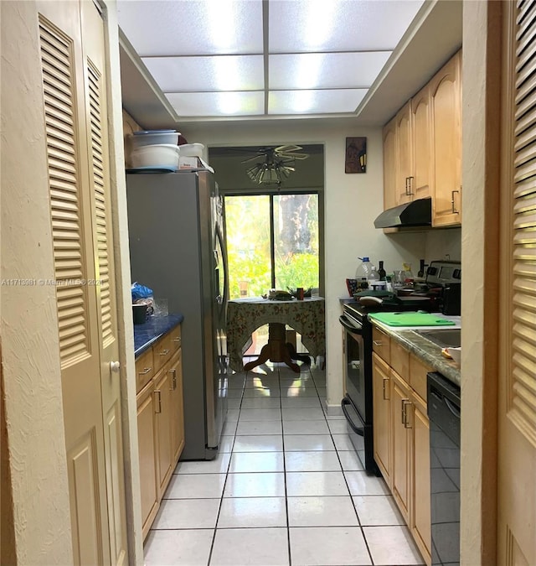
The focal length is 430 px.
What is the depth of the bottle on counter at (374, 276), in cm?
338.3
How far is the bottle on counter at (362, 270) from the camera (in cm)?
342.4
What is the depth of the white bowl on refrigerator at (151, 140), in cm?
259.6
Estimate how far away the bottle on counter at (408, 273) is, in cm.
339.1
